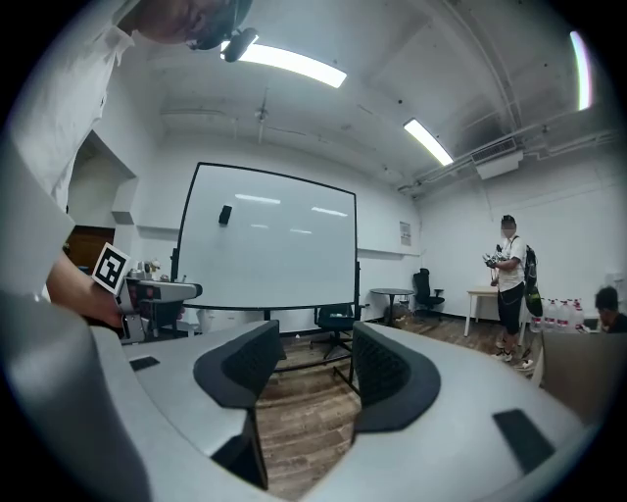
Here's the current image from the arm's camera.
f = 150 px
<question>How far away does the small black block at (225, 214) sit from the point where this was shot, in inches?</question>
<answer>Estimated at 31.1 in.</answer>
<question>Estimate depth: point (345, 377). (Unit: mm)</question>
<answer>1124 mm, roughly.</answer>
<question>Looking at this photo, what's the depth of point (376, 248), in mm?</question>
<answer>It's 2832 mm away.</answer>
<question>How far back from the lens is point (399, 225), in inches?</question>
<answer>I'd say 125.8 in.</answer>
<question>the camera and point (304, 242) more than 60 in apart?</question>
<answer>No.</answer>
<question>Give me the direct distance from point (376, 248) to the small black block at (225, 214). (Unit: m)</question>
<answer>That's roughly 2.706 m.</answer>
